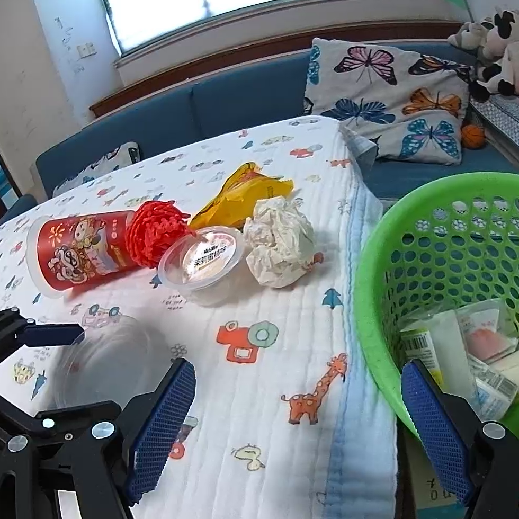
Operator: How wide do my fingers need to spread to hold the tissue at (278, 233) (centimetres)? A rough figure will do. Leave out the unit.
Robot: 5
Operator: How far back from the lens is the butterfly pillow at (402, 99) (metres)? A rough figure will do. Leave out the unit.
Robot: 0.94
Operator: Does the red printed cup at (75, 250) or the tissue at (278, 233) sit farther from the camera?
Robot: red printed cup
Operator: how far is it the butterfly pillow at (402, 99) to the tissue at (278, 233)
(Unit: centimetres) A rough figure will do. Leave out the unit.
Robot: 99
